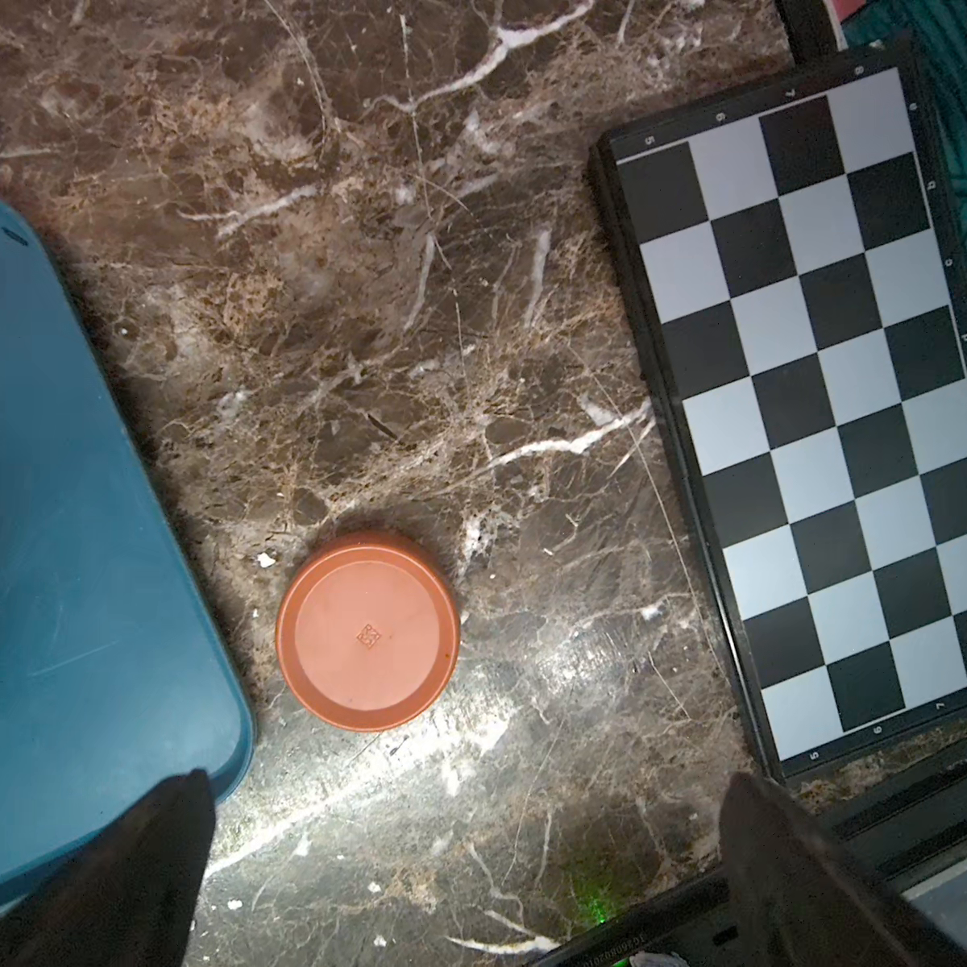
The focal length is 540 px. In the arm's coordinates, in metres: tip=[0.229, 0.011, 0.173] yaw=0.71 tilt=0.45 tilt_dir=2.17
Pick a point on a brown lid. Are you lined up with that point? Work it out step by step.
Brown lid: at (367, 631)
Going straight down, the gripper lands at: (447, 615)
Gap right in the image ≈ -0.036 m
Gap up in the image ≈ -0.006 m
Image right, in the arm's axes = (cos(yaw), sin(yaw)) = (cos(0.71), sin(0.71)) = (0.758, 0.652)
Image up, in the arm's axes = (-sin(yaw), cos(yaw)) = (-0.652, 0.758)
Move = gap right × image right + gap up × image up = -0.036 × (0.758, 0.652) + (-0.006) × (-0.652, 0.758) = (-0.023, -0.028) m
New position = tip + move = (0.229, 0.011) + (-0.023, -0.028) = (0.206, -0.017) m
Distance to move = √((-0.023)² + (-0.028)²) = 0.036 m
Lined up (within 0.02 m)? 0.036 ≥ 0.02, so no
